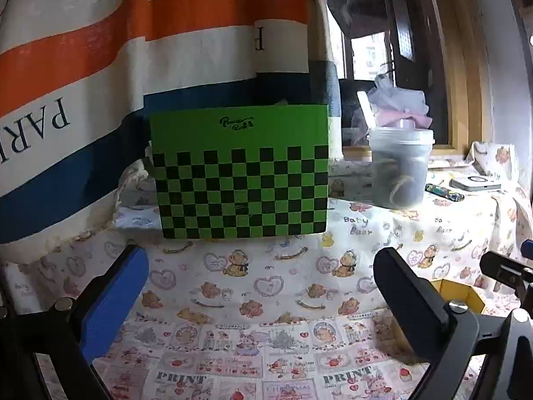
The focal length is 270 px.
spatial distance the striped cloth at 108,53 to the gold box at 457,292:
21.7 inches
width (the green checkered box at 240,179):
6.8 inches
